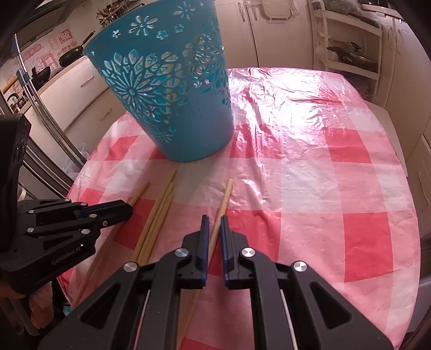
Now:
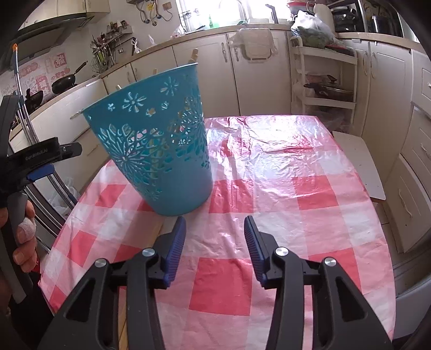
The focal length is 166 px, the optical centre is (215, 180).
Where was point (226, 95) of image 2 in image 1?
[245, 54]
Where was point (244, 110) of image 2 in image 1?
hidden
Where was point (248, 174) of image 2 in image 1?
[274, 120]
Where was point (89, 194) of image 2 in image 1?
[99, 150]
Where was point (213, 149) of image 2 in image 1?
[234, 95]
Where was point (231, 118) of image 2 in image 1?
[252, 69]
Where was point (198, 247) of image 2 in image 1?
[216, 195]
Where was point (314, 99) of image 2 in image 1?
[338, 63]
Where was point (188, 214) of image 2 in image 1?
[205, 159]
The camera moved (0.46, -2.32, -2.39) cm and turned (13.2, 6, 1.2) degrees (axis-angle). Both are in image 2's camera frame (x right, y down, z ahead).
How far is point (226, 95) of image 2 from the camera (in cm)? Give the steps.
In image 1: (245, 54)
Lens distortion: too large to triangulate
Depth ≈ 101.6 cm
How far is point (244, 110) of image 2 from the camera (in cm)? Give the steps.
In image 1: hidden, so can't triangulate
Depth ≈ 106.5 cm
